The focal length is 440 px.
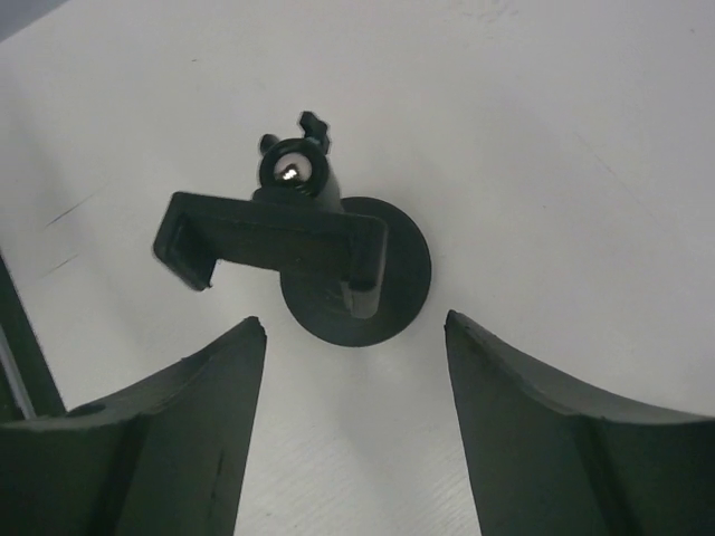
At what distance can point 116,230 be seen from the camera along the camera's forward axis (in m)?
0.360

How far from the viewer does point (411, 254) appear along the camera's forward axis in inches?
12.43

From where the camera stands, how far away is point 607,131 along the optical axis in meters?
0.332

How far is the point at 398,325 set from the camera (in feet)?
1.016

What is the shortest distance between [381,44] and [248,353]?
0.332 meters

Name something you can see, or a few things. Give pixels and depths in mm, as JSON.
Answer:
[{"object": "phone stand", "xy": [293, 237], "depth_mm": 140}]

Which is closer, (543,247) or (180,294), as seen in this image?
(543,247)

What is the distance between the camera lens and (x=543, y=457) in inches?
2.83

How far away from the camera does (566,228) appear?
0.319m

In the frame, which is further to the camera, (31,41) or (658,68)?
(31,41)

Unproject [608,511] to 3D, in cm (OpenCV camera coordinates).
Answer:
(3.4, 3.2, 5.9)

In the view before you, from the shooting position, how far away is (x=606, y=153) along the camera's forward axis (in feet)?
1.077

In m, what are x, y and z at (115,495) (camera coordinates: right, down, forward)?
(-0.034, 0.031, 0.060)

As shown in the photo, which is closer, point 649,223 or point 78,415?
point 78,415

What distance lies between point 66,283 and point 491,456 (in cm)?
37.3

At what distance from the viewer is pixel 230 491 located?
0.359ft

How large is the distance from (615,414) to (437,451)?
25.2 centimetres

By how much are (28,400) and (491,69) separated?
0.455 metres
